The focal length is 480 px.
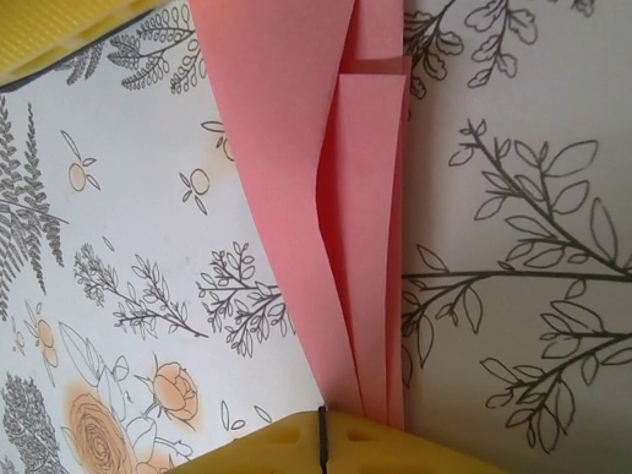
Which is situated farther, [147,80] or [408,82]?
[147,80]

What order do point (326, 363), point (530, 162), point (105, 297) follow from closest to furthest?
point (530, 162)
point (326, 363)
point (105, 297)

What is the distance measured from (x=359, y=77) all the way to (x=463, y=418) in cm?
5.6

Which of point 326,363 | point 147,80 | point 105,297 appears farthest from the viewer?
point 105,297

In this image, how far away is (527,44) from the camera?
6.1 centimetres

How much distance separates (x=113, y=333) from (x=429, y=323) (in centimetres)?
10.0

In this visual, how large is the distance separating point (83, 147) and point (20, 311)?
0.086 metres

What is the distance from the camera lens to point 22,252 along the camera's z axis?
0.166m

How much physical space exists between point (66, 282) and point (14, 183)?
4.1 cm

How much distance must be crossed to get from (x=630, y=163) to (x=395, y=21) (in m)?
0.037

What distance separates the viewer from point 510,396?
0.232 ft

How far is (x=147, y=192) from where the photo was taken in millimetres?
116

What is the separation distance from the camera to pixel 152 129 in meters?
0.110

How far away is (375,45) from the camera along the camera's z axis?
0.071 meters

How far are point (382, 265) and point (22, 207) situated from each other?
137 millimetres

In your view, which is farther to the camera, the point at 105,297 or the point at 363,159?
the point at 105,297

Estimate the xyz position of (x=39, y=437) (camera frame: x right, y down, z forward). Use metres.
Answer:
(-0.113, 0.082, 0.191)

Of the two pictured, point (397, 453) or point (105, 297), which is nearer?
point (397, 453)

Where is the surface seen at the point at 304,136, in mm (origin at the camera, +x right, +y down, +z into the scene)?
(-2, -17, 80)

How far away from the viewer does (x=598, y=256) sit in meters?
0.060

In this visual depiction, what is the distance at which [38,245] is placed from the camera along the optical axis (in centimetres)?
15.8

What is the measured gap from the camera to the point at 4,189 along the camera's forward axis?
166mm

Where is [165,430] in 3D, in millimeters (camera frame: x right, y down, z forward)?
(-42, 54, 131)
